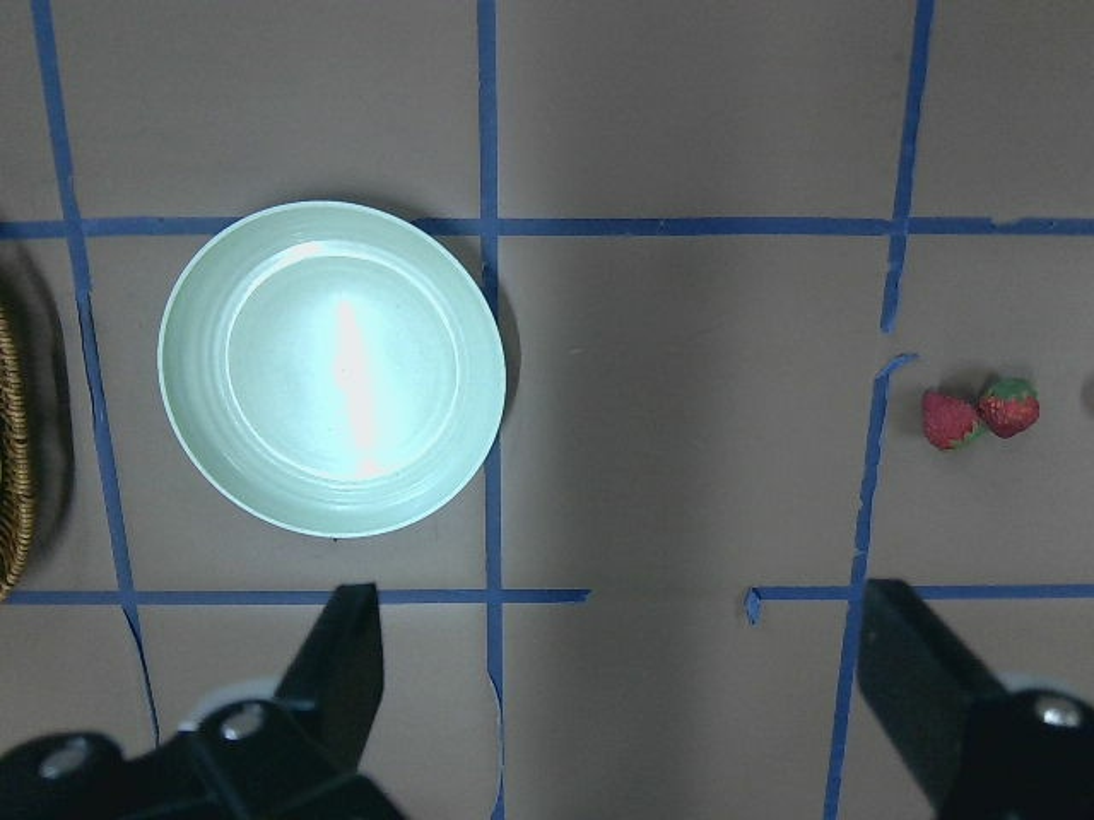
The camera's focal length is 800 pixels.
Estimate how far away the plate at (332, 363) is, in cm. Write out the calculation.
Physical size ≈ 19.5 cm
Edge pixels: (159, 369), (503, 369)
Size in the image = 503 − 159 = 344 px
Distance from the camera = focal length × physical size / size in the image = 800 × 19.5 / 344 = 45.3 cm
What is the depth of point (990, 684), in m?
0.11
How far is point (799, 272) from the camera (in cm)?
47.2
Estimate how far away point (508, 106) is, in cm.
44.5
